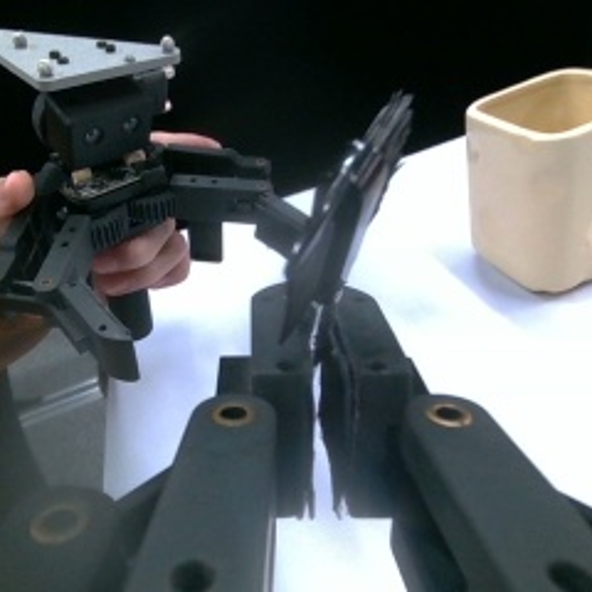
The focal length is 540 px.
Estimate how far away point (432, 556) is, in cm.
6.5
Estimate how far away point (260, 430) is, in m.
0.068
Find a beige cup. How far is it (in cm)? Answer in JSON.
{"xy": [563, 149], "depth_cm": 27.4}
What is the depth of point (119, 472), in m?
0.320
